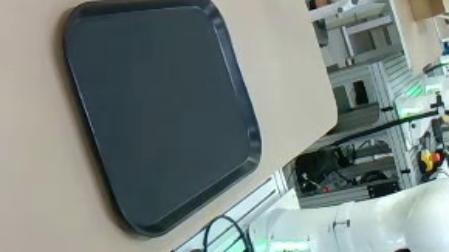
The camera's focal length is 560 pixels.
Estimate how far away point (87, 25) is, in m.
0.583
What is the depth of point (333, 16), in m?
2.730
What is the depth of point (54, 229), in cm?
50.2
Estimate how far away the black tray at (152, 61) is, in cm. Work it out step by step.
Actual span ≈ 26.6 cm
Edges: (131, 1), (199, 208)
Apparent span = √((199 − 131)² + (208 − 1)²) = 218 px
Distance from the camera = focal length × actual span / apparent span = 560 × 26.6 / 218 = 68.3 cm
